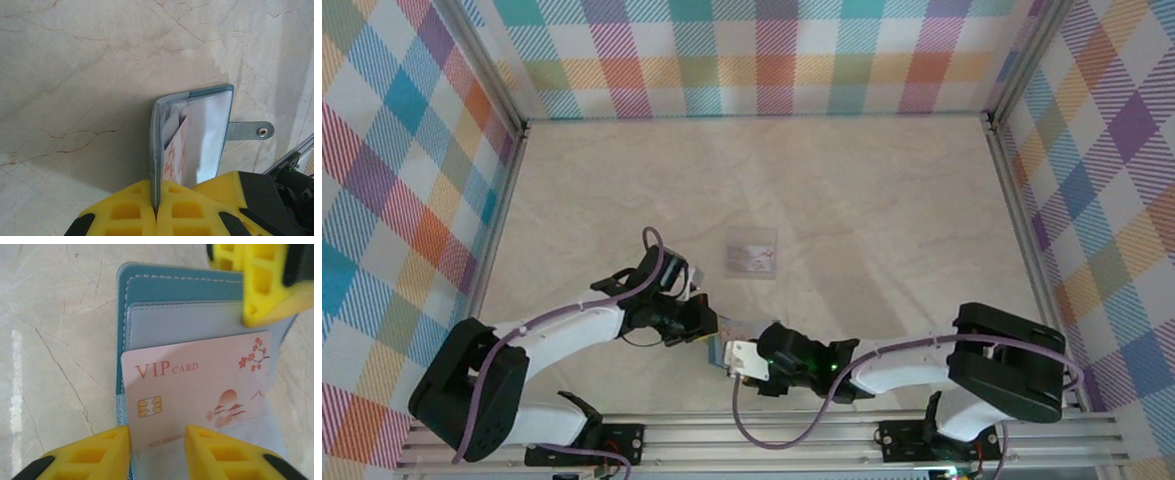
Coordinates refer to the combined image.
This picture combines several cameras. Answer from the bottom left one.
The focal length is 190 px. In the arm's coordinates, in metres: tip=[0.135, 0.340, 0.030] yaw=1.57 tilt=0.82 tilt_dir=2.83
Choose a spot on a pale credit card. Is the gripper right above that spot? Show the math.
Pale credit card: pixel (196, 386)
Spot straight below the gripper: (155, 435)
Offset right in the image ~ 0.019 m
Offset up in the image ~ 0.024 m
Image right, in the arm's axes = (cos(yaw), sin(yaw)) = (cos(1.57), sin(1.57)) = (0.001, 1.000)
Image up, in the arm's axes = (-sin(yaw), cos(yaw)) = (-1.000, 0.001)
Move = offset right * image right + offset up * image up = 0.019 * (0.001, 1.000) + 0.024 * (-1.000, 0.001) = (-0.024, 0.019) m
Target = tip + move = (0.135, 0.340) + (-0.024, 0.019) = (0.111, 0.359) m
Length of the move = sqrt((-0.024)**2 + 0.019**2) = 0.031 m
Lined up (within 0.02 m)? 0.031 >= 0.02, so no
